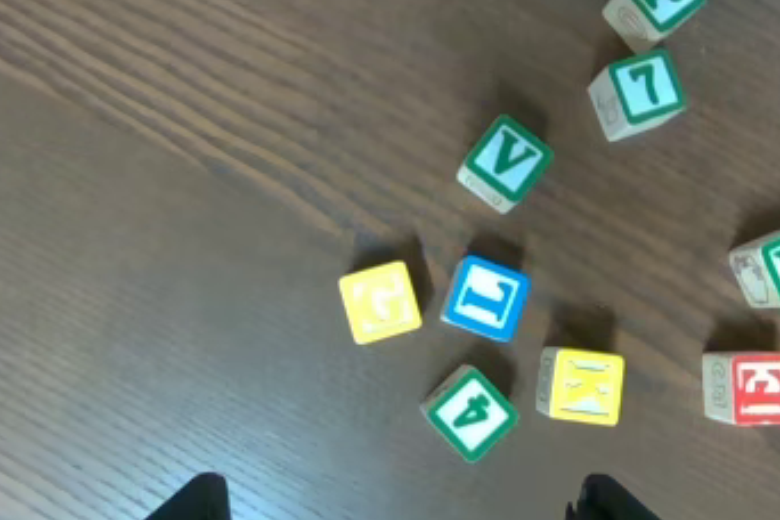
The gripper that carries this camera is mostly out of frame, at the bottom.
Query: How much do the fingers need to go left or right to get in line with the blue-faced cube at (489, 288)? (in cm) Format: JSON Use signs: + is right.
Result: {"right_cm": 4.1}
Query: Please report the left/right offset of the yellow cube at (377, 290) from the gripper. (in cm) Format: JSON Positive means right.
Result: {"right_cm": -0.8}
